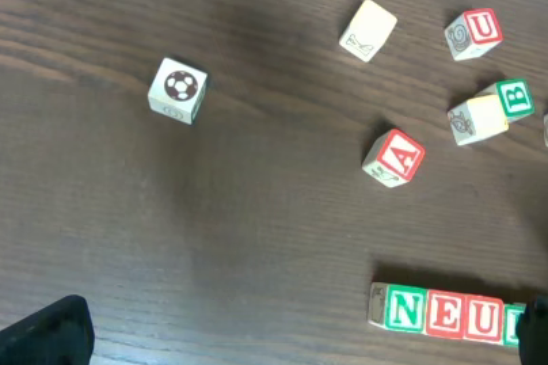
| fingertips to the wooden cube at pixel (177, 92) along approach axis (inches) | 8.2 |
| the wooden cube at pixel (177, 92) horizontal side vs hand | left |
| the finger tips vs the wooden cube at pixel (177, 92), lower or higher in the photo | lower |
